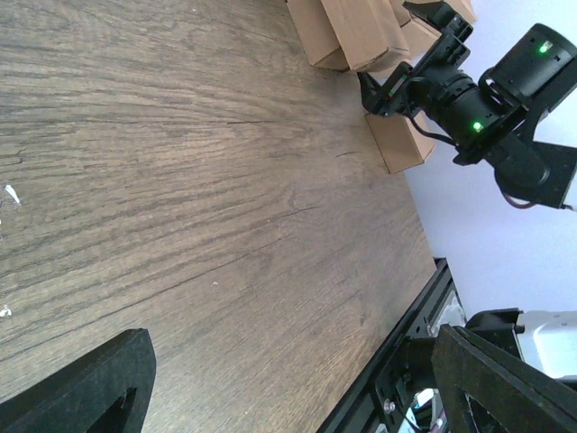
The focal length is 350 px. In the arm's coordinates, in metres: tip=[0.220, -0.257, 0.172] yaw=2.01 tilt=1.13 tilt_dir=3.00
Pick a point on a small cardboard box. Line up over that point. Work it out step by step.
Small cardboard box: pixel (370, 35)
Spot straight below the gripper: (71, 362)
Offset right in the image ≈ 0.214 m
Offset up in the image ≈ 0.373 m
Image right, in the arm's axes = (cos(yaw), sin(yaw)) = (cos(2.01), sin(2.01)) = (-0.425, 0.905)
Image up, in the arm's axes = (-sin(yaw), cos(yaw)) = (-0.905, -0.425)
Move = offset right * image right + offset up * image up = 0.214 * (-0.425, 0.905) + 0.373 * (-0.905, -0.425) = (-0.429, 0.035) m
Goal = tip + move = (0.220, -0.257) + (-0.429, 0.035) = (-0.209, -0.222) m
Length of the move = sqrt((-0.429)^2 + 0.035^2) = 0.430 m
Already lined up (within 0.02 m)? 0.430 >= 0.02, so no
